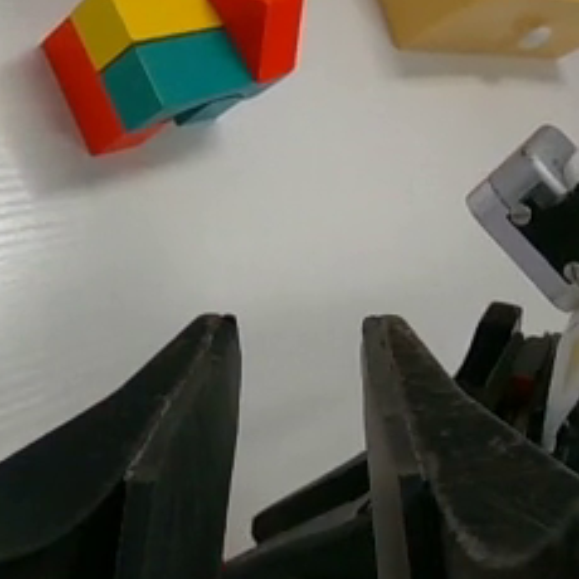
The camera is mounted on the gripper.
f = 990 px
direction to move the yellow block near column 134, row 8 to reach the red block near column 263, row 8, left or right: right
Carrying the teal block near column 162, row 81 to the red block near column 263, row 8 means a horizontal move to the right in the frame.
